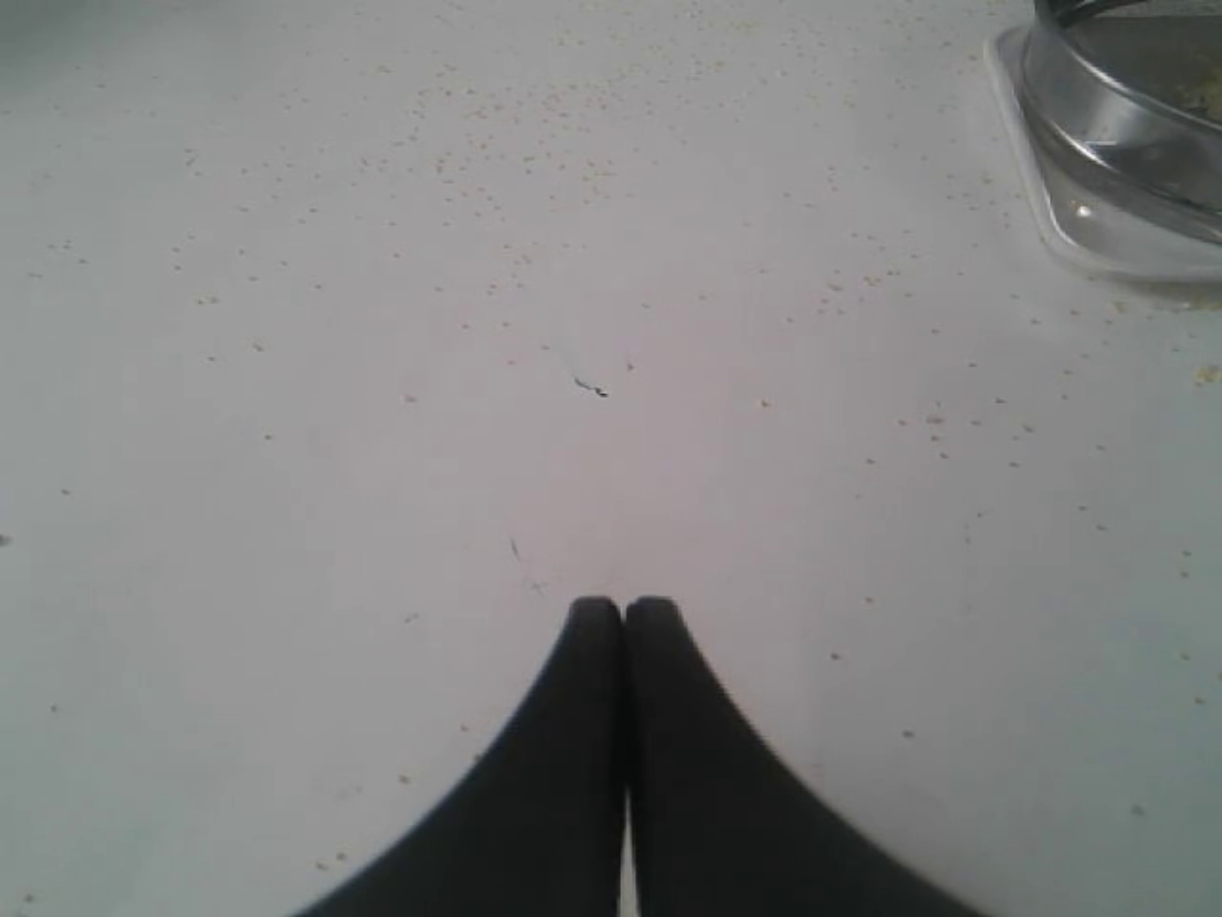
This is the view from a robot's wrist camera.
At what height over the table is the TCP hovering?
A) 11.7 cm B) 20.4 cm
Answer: A
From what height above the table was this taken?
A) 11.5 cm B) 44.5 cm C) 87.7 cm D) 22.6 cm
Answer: D
